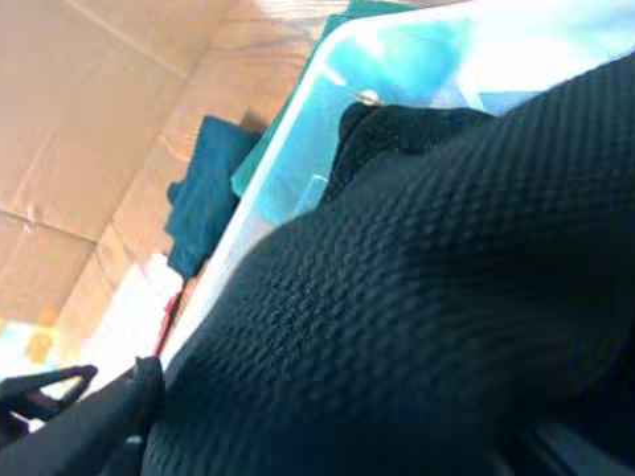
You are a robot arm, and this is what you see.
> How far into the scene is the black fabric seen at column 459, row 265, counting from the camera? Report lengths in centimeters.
8.5 centimeters
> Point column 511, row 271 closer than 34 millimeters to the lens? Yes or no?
no
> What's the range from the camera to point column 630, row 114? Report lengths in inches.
3.7 inches
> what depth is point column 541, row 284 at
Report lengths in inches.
3.4 inches
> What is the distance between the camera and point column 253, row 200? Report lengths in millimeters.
287 millimeters
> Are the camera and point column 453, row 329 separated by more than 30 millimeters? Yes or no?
yes
